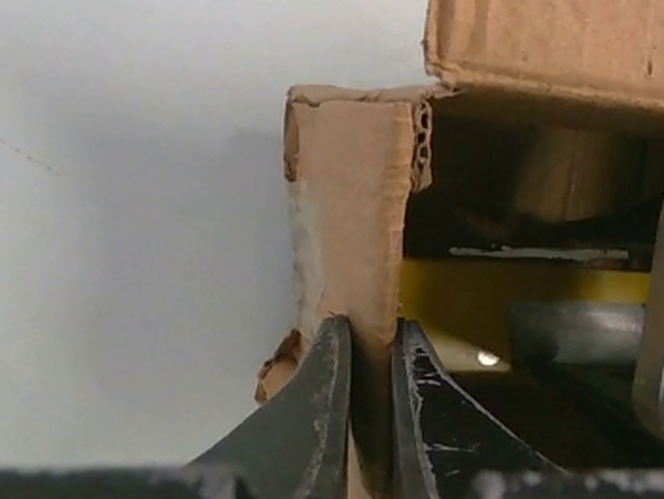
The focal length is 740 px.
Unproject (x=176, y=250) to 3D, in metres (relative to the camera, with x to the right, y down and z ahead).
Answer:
(-0.055, 0.001, 0.264)

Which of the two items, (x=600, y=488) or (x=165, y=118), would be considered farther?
(x=165, y=118)

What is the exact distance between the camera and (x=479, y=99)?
0.136m

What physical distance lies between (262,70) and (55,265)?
10.0cm

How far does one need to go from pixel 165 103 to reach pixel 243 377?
0.102m

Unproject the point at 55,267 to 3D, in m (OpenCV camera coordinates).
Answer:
(-0.094, 0.006, 0.255)

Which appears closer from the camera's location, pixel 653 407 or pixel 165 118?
pixel 653 407

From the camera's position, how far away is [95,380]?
0.256m

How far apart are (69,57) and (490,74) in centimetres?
18.4

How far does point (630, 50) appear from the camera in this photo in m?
0.125

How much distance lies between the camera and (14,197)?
25.3 cm

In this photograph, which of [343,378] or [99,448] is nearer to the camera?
[343,378]

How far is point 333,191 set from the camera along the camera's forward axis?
0.146 m

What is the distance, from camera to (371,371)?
11.1cm

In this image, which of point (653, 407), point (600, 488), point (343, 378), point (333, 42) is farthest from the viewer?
point (333, 42)

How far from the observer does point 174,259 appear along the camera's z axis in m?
0.264

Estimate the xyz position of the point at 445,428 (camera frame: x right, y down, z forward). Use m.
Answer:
(0.014, 0.022, 0.088)

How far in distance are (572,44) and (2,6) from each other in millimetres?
208

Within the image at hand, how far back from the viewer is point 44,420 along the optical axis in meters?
0.251

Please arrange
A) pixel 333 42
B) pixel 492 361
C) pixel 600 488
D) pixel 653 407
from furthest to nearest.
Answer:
pixel 333 42 > pixel 492 361 > pixel 653 407 > pixel 600 488

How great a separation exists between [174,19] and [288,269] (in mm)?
99

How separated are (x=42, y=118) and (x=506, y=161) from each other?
16.0cm

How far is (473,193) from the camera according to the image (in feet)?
0.820
